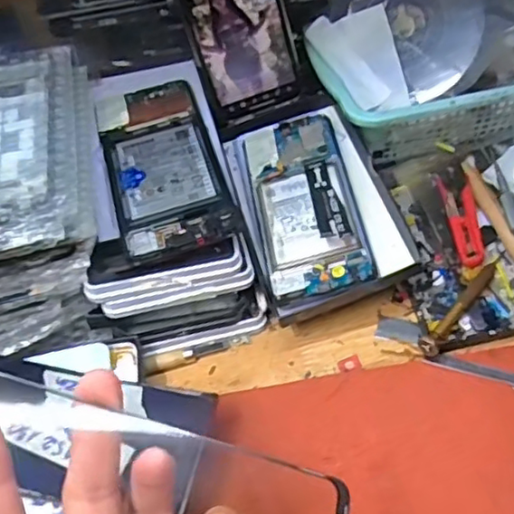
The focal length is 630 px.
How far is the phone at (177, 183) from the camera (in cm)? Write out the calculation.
Edge pixels: (140, 89), (184, 252)
True span parallel to the image plane ~ 11.7 cm
Span in pixels = sqrt((184 - 140)**2 + (252 - 89)**2) = 169 px
Distance from the camera = focal length * true span / span in pixels = 630 * 11.7 / 169 = 43.6 cm
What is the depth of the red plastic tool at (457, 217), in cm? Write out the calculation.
Edge pixels: (440, 177), (468, 268)
True span parallel to the image plane ~ 7.2 cm
Span in pixels = sqrt((468 - 440)**2 + (268 - 177)**2) = 95 px
Distance from the camera = focal length * true span / span in pixels = 630 * 7.2 / 95 = 47.7 cm
